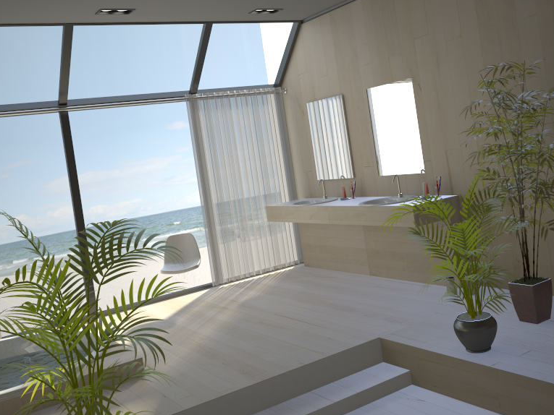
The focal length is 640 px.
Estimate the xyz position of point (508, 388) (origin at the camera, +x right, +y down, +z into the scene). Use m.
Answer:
(1.27, 0.99, 3.55)

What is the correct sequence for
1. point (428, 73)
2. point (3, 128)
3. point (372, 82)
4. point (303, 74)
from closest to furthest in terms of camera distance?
point (428, 73)
point (372, 82)
point (303, 74)
point (3, 128)

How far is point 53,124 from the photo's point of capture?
1606 cm

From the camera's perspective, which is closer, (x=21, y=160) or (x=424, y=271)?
(x=424, y=271)

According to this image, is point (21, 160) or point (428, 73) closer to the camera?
point (428, 73)

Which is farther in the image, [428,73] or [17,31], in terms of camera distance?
[17,31]

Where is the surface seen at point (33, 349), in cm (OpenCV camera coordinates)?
(-199, 116, 549)

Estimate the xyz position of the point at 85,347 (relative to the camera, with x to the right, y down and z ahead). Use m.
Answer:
(-0.85, 0.62, 2.97)

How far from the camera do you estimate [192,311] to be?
6130 mm

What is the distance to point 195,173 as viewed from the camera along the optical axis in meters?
17.2

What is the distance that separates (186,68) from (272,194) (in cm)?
1054

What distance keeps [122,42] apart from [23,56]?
239 centimetres

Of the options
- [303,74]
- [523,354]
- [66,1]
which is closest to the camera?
[523,354]

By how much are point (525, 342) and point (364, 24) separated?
3418mm

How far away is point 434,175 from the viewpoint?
562 centimetres

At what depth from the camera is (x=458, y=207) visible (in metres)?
5.42

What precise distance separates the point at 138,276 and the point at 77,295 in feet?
46.9

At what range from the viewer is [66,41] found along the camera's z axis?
19.0ft

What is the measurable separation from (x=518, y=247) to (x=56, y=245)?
43.9 feet

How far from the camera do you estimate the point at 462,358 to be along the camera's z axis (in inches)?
151

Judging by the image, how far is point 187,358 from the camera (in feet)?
15.4

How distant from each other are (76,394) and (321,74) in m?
4.83

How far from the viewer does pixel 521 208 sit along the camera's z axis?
410 centimetres
